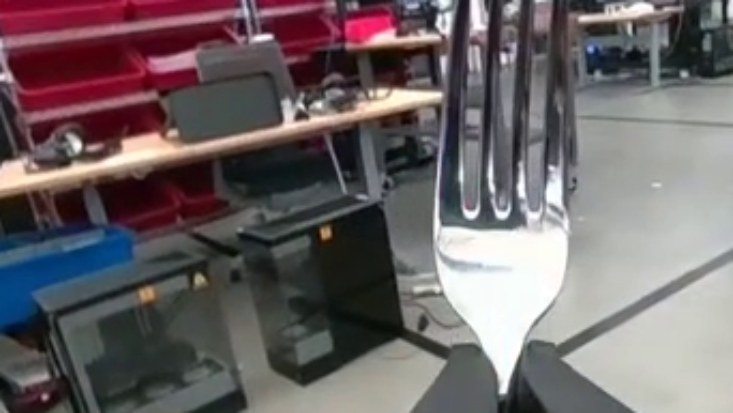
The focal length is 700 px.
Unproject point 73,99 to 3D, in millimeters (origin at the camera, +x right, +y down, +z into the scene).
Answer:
(-1297, -473, 3291)

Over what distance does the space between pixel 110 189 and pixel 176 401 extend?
1492 mm

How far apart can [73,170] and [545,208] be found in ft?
8.885

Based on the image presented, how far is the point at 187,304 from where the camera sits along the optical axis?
7.068 ft

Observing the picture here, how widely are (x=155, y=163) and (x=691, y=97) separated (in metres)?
4.691

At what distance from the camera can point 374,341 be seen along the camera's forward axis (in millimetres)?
2499

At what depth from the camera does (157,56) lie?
358.3cm

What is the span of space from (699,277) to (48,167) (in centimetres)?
249.7

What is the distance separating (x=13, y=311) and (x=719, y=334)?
2246 millimetres

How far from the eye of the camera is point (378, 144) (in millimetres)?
3339

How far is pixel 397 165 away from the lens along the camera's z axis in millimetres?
4667

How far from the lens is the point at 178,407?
2166 millimetres

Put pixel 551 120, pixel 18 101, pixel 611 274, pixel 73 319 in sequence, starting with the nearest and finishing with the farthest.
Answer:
pixel 551 120 → pixel 73 319 → pixel 611 274 → pixel 18 101

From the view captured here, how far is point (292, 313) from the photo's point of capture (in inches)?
90.55

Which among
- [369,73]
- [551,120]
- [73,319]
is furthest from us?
[369,73]

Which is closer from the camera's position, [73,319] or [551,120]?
[551,120]

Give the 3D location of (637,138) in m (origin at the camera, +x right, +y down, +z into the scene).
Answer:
(1.945, -0.491, 4.820)

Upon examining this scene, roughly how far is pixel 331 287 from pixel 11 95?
1811 millimetres

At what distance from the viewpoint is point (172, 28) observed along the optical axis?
359.2 centimetres

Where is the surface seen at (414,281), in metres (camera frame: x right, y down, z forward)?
(0.208, 0.314, 2.863)

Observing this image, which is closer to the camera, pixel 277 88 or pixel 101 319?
pixel 101 319

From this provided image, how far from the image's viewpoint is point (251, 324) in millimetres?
2843

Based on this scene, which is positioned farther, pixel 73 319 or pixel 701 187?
pixel 701 187
